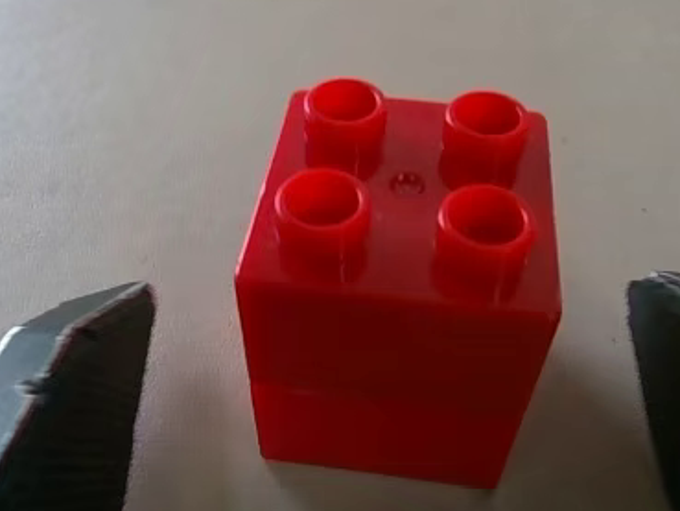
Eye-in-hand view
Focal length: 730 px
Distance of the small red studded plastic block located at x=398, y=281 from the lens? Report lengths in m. Maybe 0.072 m.
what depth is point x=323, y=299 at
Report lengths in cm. It's roughly 7.2 cm from the lens.
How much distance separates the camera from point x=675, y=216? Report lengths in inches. It's 4.8 in away.
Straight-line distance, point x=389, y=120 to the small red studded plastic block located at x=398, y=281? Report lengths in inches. Best guess: 1.0 in.
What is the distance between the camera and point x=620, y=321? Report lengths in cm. It's roughly 10.7 cm from the lens.
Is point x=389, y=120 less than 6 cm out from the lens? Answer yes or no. No
